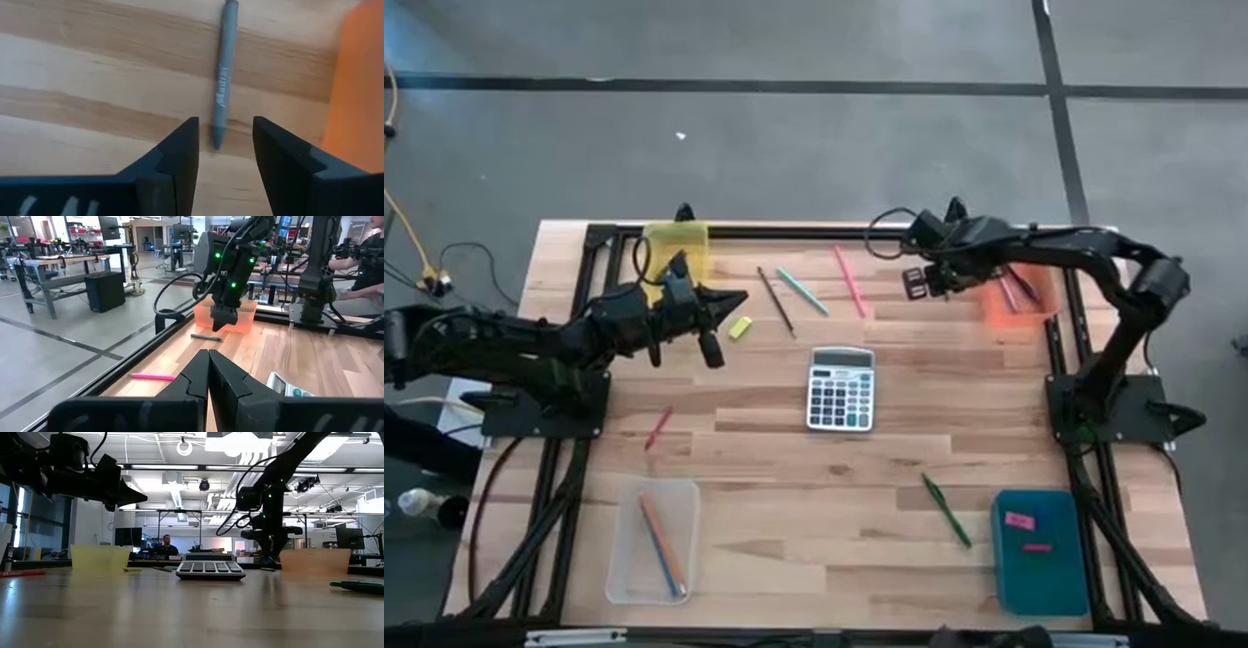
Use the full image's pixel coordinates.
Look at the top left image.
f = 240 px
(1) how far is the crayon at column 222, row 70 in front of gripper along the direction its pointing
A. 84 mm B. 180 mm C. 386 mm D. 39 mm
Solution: D
